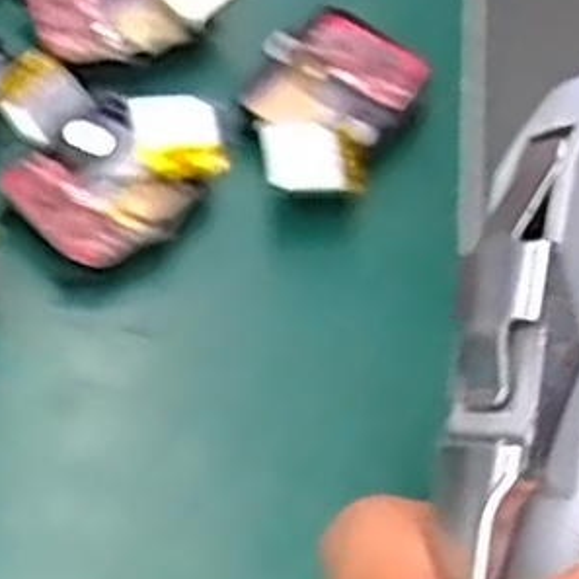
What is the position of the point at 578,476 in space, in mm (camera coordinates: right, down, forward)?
(44, 29, 186)

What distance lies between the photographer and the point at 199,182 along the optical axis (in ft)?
0.949

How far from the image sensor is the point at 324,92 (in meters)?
0.318

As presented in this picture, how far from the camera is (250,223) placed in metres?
0.295

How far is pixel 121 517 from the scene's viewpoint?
0.283m

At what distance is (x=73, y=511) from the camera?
283 mm

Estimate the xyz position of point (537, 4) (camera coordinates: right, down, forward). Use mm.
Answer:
(267, -307, 1389)

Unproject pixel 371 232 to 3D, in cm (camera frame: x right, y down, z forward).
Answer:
(2.0, -1.4, 30.5)

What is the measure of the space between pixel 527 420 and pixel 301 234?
0.125 m

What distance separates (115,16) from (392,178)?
0.270ft

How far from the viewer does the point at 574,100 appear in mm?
199

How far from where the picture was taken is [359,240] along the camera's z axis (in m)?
0.303

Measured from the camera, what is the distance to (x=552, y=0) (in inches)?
54.98

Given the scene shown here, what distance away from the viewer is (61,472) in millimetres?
282
